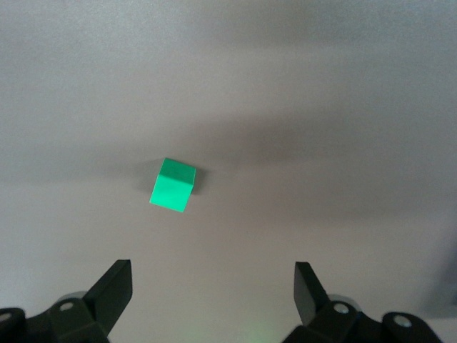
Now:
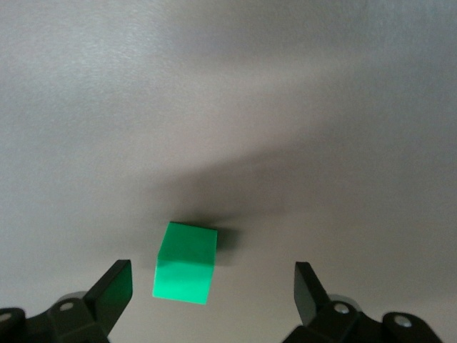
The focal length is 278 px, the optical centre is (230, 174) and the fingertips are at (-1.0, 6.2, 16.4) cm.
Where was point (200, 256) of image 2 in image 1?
[185, 179]
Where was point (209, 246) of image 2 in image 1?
[191, 175]
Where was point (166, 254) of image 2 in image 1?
[163, 175]
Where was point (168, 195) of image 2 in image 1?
[169, 139]
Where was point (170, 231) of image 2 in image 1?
[165, 163]
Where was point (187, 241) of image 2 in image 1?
[176, 171]
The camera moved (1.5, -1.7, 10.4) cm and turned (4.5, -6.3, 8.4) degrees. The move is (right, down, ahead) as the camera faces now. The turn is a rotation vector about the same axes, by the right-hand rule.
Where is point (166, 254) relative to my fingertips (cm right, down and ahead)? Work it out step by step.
Match in image 1: (163, 175)
Lens distortion: small
Without the rotation = (163, 175) rotated by (-4.5, 6.3, -8.4) degrees = (197, 204)
Disparity in y = 204 − 254 = -50 px
Pixels from centre = 204 − 174 = 30 px
Depth = (focal length × move down − pixels from centre × move ahead) ÷ disparity = (278 × (-1.7) − 30 × 10.4) ÷ (-50) = (-472.6 − 312) ÷ (-50) = -784.6 ÷ (-50) = 15.7 cm
Right of the camera = (x − centre x) × depth ÷ focal length = (166 − 230) × 15.7 ÷ 278 = -3.6 cm
Down from the camera = (y − centre y) × depth ÷ focal length = (254 − 174) × 15.7 ÷ 278 = 4.5 cm
Offset = (right, down, depth) − fingertips = (-3.6, 4.5, 15.7) − (-1.0, 6.2, 16.4) = (-2.6, -1.7, -0.7) cm
Is that point where the fingertips would close? maybe
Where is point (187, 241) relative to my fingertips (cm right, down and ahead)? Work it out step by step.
Match in image 1: (176, 171)
Lens distortion: small
Without the rotation = (176, 171) rotated by (-4.5, 6.3, -8.4) degrees = (209, 198)
Disparity in y = 198 − 241 = -43 px
Pixels from centre = 198 − 174 = 24 px
Depth = (focal length × move down − pixels from centre × move ahead) ÷ disparity = (278 × (-1.7) − 24 × 10.4) ÷ (-43) = (-472.6 − 249.6) ÷ (-43) = -722.2 ÷ (-43) = 16.8 cm
Right of the camera = (x − centre x) × depth ÷ focal length = (187 − 230) × 16.8 ÷ 278 = -2.6 cm
Down from the camera = (y − centre y) × depth ÷ focal length = (241 − 174) × 16.8 ÷ 278 = 4.0 cm
Offset = (right, down, depth) − fingertips = (-2.6, 4.0, 16.8) − (-1.0, 6.2, 16.4) = (-1.6, -2.2, 0.4) cm
Is that point where the fingertips would close? no
